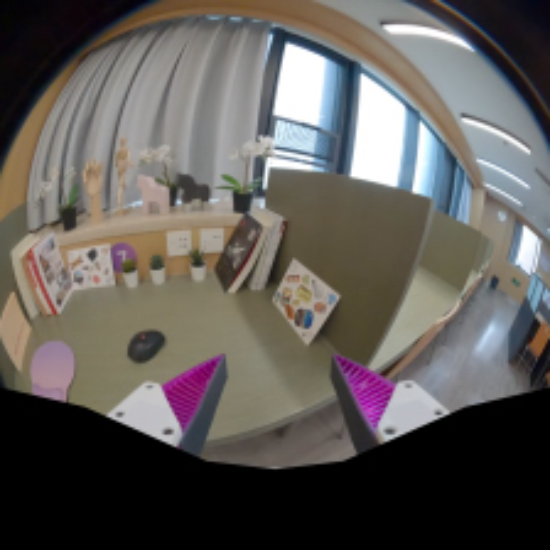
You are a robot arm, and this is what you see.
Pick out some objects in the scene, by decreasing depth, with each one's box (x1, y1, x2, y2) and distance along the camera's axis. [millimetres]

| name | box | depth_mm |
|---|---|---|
| black horse figurine | [174, 174, 211, 204] | 708 |
| book | [248, 211, 287, 290] | 707 |
| small potted succulent | [189, 248, 206, 282] | 697 |
| book | [214, 214, 263, 292] | 695 |
| small potted succulent | [150, 255, 165, 285] | 650 |
| pink horse figurine | [138, 174, 169, 214] | 645 |
| white orchid plant | [216, 135, 275, 194] | 617 |
| white orchid plant | [140, 145, 174, 189] | 613 |
| small potted succulent | [123, 258, 138, 287] | 602 |
| wooden mannequin figure | [115, 138, 133, 214] | 594 |
| book | [273, 258, 339, 344] | 560 |
| black computer mouse | [128, 329, 165, 363] | 394 |

